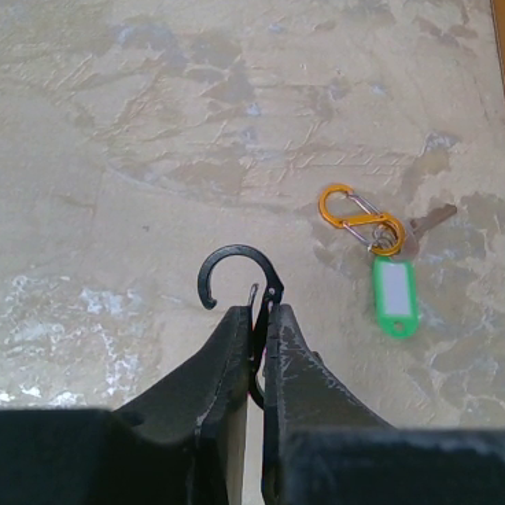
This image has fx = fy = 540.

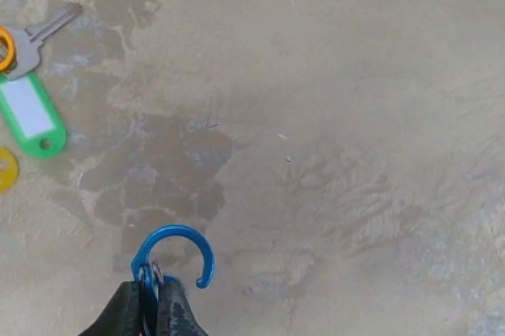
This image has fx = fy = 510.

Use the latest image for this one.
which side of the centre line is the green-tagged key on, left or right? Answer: left
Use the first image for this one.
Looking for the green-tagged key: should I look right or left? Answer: right
